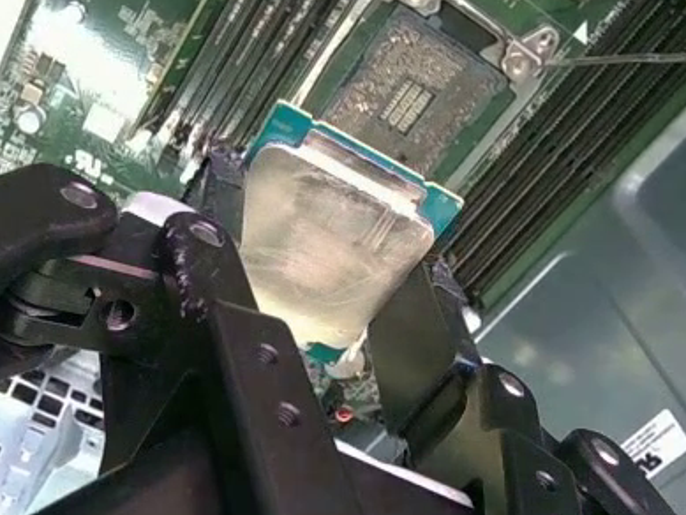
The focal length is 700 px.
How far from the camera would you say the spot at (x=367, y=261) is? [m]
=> 0.151 m.
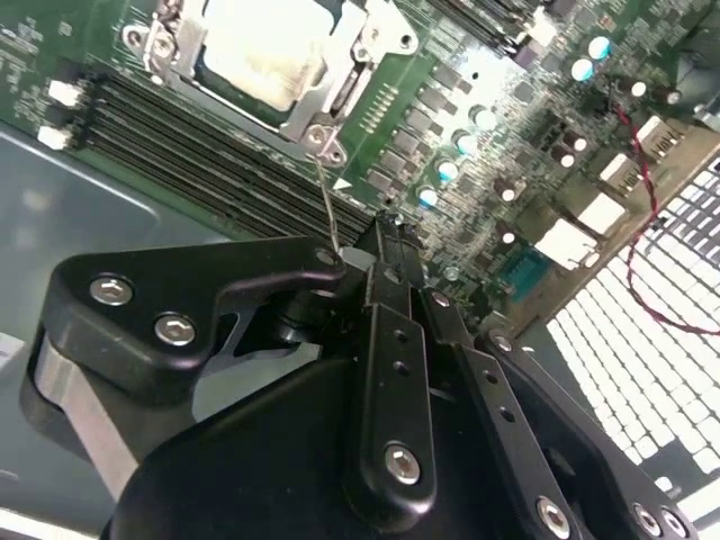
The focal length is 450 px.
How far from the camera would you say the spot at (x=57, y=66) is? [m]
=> 0.169 m.
